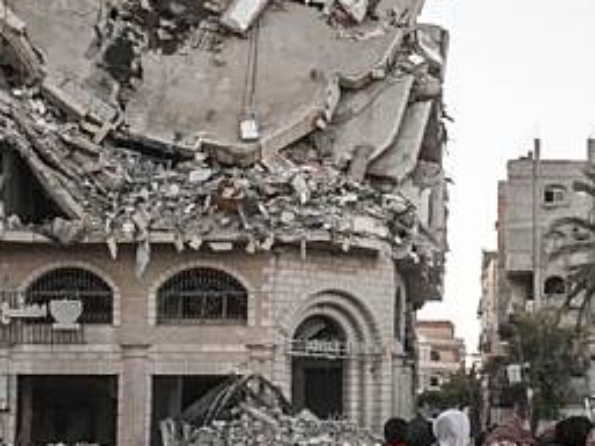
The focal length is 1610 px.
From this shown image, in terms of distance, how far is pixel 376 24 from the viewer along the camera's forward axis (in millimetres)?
61362

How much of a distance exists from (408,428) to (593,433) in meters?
1.20

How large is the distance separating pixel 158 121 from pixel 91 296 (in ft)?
23.9

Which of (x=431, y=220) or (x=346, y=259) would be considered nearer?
(x=346, y=259)

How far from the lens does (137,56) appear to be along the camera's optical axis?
5865 cm

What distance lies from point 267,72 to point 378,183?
18.7 feet

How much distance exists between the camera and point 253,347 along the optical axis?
174 feet

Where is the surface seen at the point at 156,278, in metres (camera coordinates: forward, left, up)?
(53.73, 4.62, -1.84)

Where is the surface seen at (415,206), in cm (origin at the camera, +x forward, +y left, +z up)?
(5987, -439, 61)

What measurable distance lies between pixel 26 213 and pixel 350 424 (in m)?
14.0

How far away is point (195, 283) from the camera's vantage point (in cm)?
5400

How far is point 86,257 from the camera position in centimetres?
5384

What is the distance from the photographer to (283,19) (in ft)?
198

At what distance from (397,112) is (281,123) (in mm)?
4545

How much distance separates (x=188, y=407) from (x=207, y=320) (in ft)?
9.91

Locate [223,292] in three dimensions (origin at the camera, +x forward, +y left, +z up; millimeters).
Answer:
(53860, 2441, -2312)

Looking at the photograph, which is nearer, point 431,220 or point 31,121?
point 31,121

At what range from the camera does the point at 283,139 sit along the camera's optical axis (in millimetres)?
56869

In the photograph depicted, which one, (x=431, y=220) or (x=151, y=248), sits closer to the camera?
(x=151, y=248)

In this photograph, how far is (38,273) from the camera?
54.1m

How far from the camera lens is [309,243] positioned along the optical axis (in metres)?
53.3
